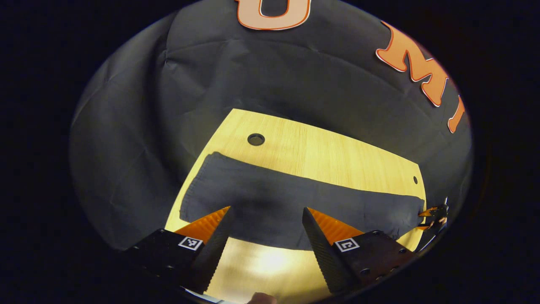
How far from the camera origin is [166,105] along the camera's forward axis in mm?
444

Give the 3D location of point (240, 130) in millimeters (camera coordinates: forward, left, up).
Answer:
(434, 94, 90)

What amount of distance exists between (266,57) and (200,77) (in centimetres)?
30.4

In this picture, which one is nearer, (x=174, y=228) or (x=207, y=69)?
(x=174, y=228)

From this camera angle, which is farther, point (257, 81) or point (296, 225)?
point (257, 81)

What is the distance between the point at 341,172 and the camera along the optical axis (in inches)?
14.63

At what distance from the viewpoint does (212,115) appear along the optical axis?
607mm

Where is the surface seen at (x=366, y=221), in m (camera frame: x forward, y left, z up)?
(0.265, -0.280, -0.221)

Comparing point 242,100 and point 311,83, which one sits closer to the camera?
point 311,83

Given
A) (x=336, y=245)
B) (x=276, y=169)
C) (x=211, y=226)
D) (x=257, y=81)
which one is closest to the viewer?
(x=336, y=245)

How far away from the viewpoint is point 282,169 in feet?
1.166

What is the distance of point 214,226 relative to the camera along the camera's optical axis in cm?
9.6

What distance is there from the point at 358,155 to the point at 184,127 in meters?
0.806

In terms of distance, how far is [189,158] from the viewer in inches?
28.60

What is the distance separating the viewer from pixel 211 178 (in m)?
0.304

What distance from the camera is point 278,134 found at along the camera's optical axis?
442 mm

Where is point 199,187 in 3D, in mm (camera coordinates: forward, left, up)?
(281, 164, -90)

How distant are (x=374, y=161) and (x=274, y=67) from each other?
0.558m

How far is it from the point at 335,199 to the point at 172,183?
2.731 feet

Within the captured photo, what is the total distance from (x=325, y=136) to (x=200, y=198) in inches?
18.04

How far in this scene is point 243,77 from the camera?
1.486 ft

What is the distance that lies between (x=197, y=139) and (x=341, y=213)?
74.9 centimetres

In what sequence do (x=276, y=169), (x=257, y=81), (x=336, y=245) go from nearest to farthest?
(x=336, y=245) < (x=276, y=169) < (x=257, y=81)
